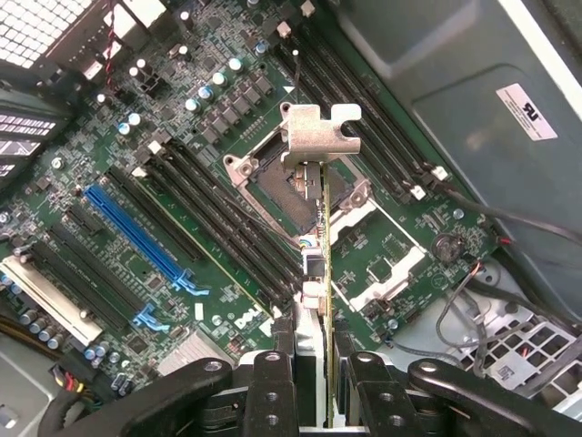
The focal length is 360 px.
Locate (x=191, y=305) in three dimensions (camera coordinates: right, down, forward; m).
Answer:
(-0.077, 0.064, 0.279)

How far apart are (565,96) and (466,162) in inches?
5.17

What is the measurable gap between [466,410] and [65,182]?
280mm

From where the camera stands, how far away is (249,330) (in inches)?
11.20

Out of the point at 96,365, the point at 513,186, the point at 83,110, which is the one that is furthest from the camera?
the point at 96,365

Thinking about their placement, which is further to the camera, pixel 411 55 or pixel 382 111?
pixel 382 111

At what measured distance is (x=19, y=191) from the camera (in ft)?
0.850

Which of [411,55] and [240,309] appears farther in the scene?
[240,309]

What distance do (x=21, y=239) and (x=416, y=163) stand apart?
0.984ft

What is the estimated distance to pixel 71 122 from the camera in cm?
25.2

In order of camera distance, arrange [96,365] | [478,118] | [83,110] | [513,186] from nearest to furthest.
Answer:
1. [478,118]
2. [513,186]
3. [83,110]
4. [96,365]

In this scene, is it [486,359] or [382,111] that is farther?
[486,359]

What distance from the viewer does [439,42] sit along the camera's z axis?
0.573 feet

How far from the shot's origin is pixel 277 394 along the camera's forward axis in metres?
0.085

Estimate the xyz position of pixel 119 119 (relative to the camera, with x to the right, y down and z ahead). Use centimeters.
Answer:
(-12.1, -7.3, 25.3)

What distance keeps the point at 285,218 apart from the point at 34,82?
18.3cm

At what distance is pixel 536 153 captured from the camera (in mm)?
173

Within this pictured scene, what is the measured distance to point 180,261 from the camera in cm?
27.2

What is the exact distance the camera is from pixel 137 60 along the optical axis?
0.237 m

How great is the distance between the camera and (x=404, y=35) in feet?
0.654

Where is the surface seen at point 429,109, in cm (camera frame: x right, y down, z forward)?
(9.1, -7.4, 23.2)

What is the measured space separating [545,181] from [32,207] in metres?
0.332

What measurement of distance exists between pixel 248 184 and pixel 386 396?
0.199 meters
